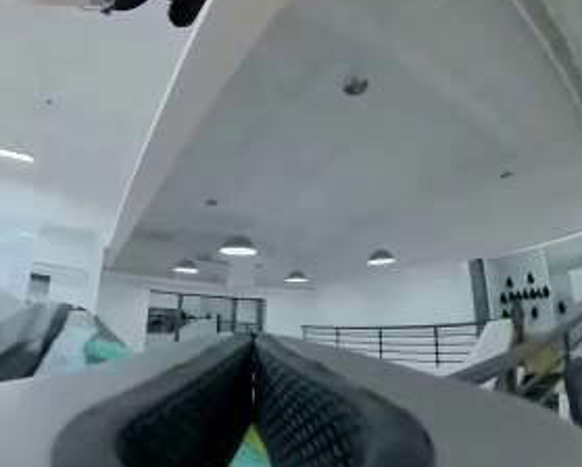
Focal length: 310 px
### whats closer to the camera the point at [270, 142] or the point at [230, 205]
The point at [270, 142]

### whats closer to the camera the point at [507, 274] or the point at [238, 99]
The point at [238, 99]

### whats closer to the camera the point at [65, 151] or the point at [153, 151]
The point at [153, 151]

